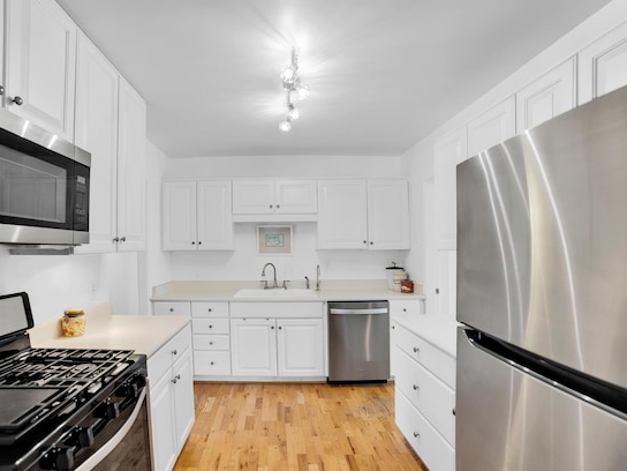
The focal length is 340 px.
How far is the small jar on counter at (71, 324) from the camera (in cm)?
190.1
